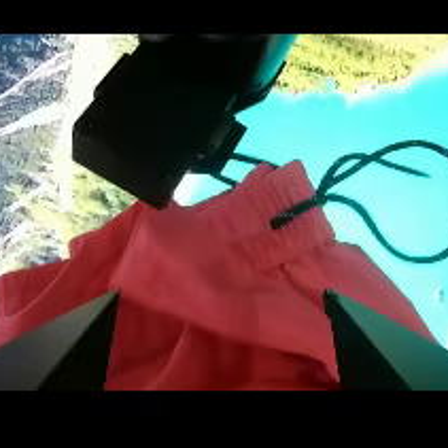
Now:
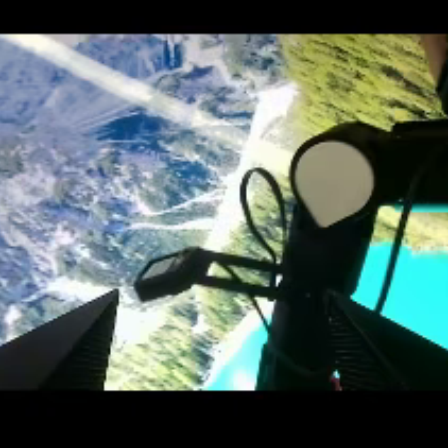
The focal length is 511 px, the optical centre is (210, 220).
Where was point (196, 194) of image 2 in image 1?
[29, 67]
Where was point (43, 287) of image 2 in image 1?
out of view
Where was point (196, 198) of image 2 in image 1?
[30, 74]
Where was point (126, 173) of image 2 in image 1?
out of view
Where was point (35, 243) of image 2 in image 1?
out of view
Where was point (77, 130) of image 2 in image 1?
out of view
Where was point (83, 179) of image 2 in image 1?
out of view
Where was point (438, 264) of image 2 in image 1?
[414, 94]
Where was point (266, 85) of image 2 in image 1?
out of view
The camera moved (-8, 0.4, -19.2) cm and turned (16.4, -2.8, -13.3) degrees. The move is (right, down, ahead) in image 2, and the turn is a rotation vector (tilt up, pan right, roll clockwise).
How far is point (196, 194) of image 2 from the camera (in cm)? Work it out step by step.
Same point in image 1: (29, 67)
Lens distortion: small
With the camera's turn undone = (29, 67) rotated by (-16.4, 2.8, 13.3) degrees = (86, 186)
Parallax in x = 86 − 196 = -110 px
Pixels from centre = 86 − 210 = -124 px
Depth = (focal length × move right − pixels from centre × move ahead) ÷ parallax = (511 × (-8) − (-124) × (-19.2)) ÷ (-110) = (-4088 − 2380.8) ÷ (-110) = -6468.8 ÷ (-110) = 58.8 cm
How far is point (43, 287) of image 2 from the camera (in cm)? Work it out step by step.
Same point in image 1: out of view, so can't triangulate
Estimated depth ≈ 51.9 cm
